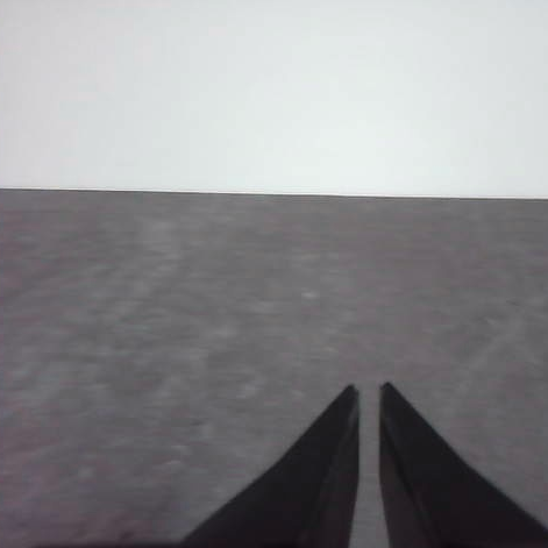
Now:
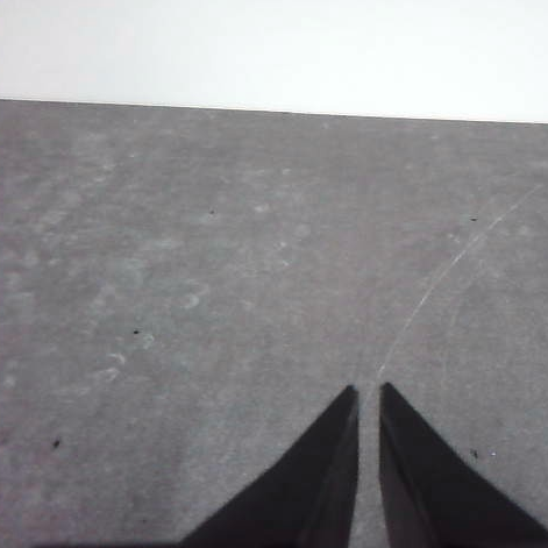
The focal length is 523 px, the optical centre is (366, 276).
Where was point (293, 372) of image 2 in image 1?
hidden
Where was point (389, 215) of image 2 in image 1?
[428, 300]
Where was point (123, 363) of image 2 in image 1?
[186, 452]
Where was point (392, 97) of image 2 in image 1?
[432, 179]
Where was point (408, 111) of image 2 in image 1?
[448, 191]
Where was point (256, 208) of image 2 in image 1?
[306, 295]
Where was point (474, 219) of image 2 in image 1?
[512, 302]
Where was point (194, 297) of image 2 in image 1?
[250, 386]
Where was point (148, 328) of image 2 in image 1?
[208, 417]
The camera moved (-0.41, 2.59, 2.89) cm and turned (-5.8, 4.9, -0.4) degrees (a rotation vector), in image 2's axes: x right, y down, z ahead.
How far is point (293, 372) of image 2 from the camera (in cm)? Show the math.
Same point in image 1: hidden, so can't triangulate
Depth ≈ 29.3 cm
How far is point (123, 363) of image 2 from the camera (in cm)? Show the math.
Same point in image 1: (186, 452)
Lens distortion: small
Without the rotation = (186, 452) rotated by (5.8, -4.9, 0.4) degrees = (139, 398)
Disparity in y = 398 - 363 = 35 px
Pixels from centre = 398 - 276 = 122 px
Depth = (focal length * move down - pixels from centre * move ahead) / disparity = (523 * 2.59 - 122 * 2.89) / 35 = (1354.57 - 352.58) / 35 = 1001.99 / 35 = 28.6 cm
